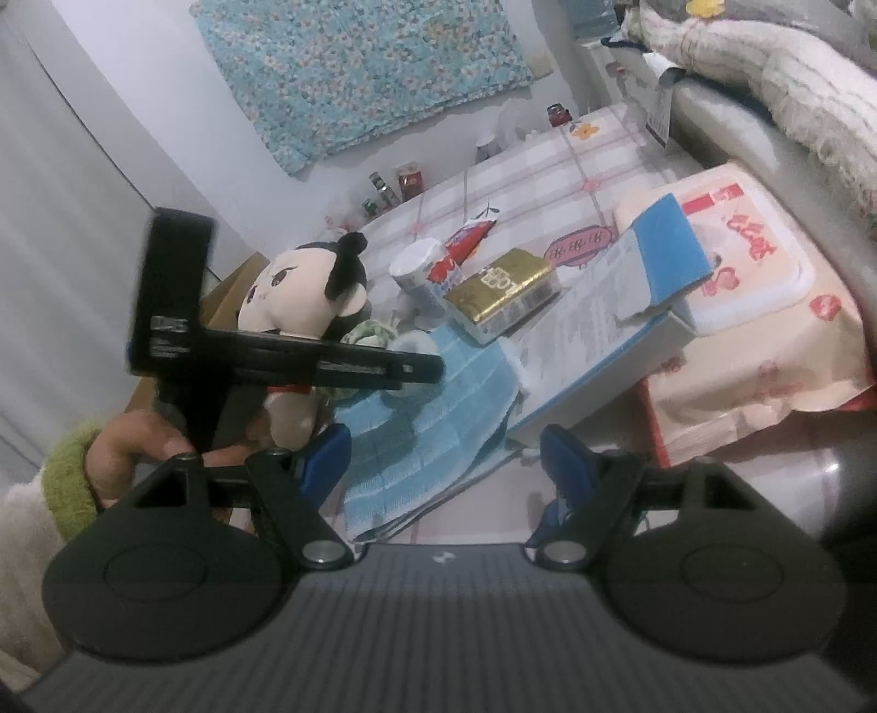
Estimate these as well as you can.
10 centimeters of clearance, enough for the gold tissue pack at [488, 303]?
A: Yes
B: No
A
What does the gold tissue pack at [488, 303] measure lengthwise?
A: 8.0 centimeters
B: 13.3 centimeters
A
How far back from the lens is the gold tissue pack at [488, 303]?
A: 20.6 centimeters
B: 29.4 centimeters
B
